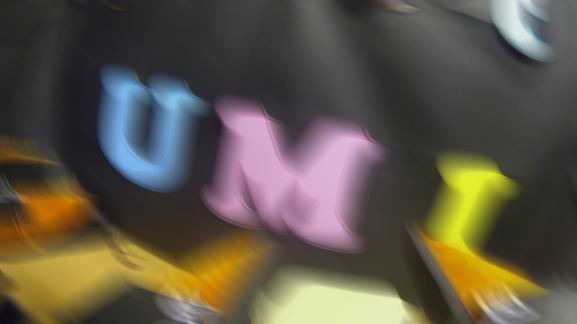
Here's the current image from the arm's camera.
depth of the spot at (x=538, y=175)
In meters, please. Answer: Depth: 0.460 m.
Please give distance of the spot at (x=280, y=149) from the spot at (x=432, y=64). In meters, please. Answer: It comes to 0.394 m.
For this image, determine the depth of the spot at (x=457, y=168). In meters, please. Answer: Roughly 0.506 m.
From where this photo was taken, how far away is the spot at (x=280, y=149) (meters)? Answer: It's roughly 0.593 m from the lens.
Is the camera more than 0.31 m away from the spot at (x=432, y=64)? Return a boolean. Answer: true
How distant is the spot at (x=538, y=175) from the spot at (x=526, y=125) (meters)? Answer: Roughly 0.151 m in a straight line.
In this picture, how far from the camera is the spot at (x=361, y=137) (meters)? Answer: 0.552 m or so.
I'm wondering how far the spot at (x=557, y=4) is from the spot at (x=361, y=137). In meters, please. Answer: They're about 0.790 m apart.
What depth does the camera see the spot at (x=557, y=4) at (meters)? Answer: The spot at (x=557, y=4) sits about 0.372 m away.
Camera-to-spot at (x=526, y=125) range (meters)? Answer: Roughly 0.457 m.
